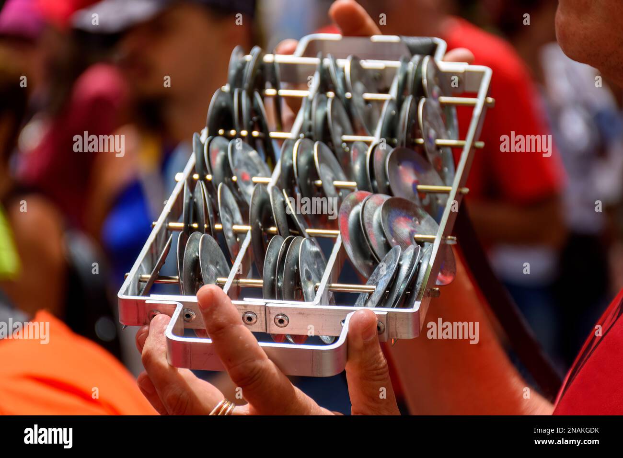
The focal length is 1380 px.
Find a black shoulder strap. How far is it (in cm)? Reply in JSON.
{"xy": [506, 309], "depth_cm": 103.5}
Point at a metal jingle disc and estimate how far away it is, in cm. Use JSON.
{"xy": [293, 281], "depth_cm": 82.3}
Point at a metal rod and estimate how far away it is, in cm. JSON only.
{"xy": [336, 183], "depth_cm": 89.3}
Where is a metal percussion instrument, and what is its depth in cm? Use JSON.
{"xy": [315, 202], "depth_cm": 88.9}
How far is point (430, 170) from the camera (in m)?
0.91
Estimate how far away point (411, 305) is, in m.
0.81
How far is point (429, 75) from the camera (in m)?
0.94
